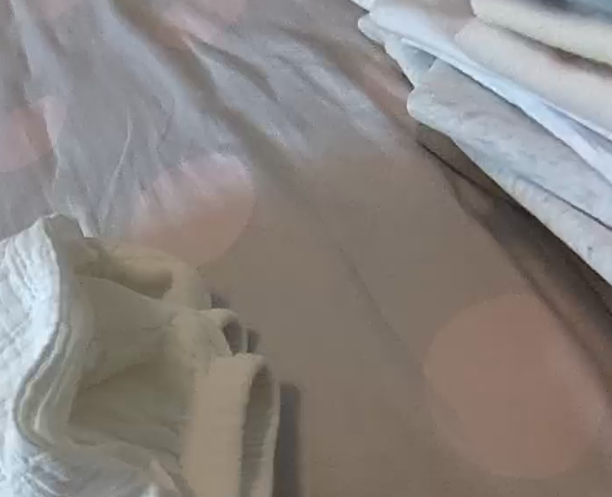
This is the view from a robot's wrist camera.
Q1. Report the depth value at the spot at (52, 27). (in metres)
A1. 0.517 metres

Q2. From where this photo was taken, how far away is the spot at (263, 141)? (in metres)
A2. 0.352 metres

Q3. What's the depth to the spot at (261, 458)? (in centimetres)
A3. 22.0 centimetres

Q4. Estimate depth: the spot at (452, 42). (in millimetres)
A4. 231 millimetres

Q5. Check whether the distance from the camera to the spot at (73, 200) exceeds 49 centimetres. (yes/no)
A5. no

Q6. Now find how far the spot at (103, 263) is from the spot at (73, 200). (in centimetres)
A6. 11.6 centimetres

